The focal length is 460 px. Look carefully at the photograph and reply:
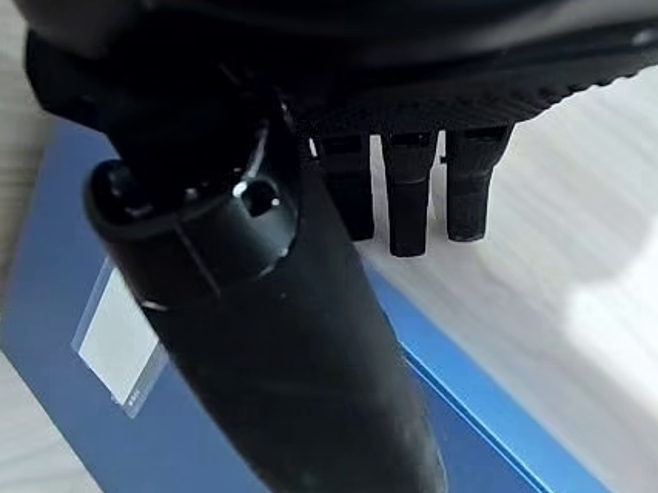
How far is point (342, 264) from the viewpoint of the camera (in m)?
0.067

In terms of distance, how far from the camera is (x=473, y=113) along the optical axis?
7.0cm

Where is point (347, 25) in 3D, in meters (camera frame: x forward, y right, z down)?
(0.049, 0.002, -0.023)

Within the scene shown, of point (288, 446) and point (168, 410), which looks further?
point (168, 410)

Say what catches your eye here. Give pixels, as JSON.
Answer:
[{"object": "blue folder", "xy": [501, 490]}]

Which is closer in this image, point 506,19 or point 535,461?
point 506,19

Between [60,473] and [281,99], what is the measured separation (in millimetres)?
355

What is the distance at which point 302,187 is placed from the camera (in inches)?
2.40

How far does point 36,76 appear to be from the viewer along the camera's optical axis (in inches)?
2.66

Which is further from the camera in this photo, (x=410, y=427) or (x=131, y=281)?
(x=410, y=427)

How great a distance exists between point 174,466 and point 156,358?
6.1 centimetres

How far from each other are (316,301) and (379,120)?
0.095ft

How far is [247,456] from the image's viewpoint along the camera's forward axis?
76mm

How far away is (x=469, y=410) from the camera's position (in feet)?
0.470

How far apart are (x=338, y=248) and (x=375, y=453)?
1.40 inches

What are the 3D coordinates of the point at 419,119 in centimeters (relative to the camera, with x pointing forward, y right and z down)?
(7.0, 1.4, -1.9)

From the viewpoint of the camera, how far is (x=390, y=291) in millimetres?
192

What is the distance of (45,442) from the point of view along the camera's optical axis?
0.323m
